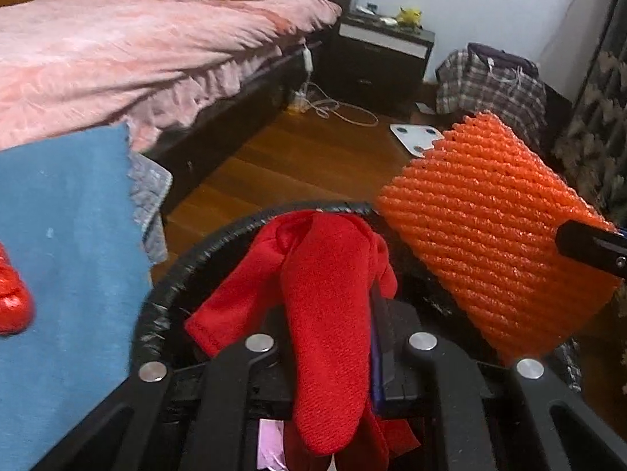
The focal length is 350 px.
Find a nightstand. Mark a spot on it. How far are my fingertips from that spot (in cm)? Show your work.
Where the fingertips would meet: at (338, 276), depth ≈ 13.1 cm
Nightstand: at (372, 64), depth ≈ 171.7 cm
Forward = object depth − fingertip depth = 171.7 − 13.1 = 158.6 cm
Right of the fingertips ≈ 17.0 cm
Down from the fingertips ≈ -65.0 cm
Straight-line distance = √(forward² + right² + down²) = √(158.6² + 17.0² + (-65.0)²) = 172.2 cm
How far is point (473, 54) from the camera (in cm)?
167.0
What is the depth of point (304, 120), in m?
1.63
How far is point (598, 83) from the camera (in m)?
1.40
